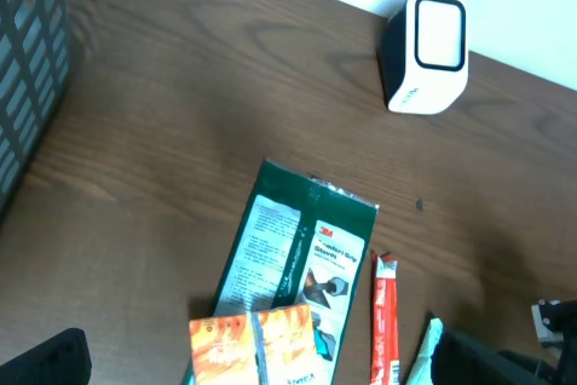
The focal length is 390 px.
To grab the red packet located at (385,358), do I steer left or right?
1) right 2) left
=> 1)
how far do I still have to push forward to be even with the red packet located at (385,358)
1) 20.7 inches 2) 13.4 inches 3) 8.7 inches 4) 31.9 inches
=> 3)
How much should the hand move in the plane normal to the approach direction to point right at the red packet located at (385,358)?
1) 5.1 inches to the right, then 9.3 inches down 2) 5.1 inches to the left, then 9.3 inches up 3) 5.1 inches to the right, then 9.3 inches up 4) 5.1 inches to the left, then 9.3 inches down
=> 1)
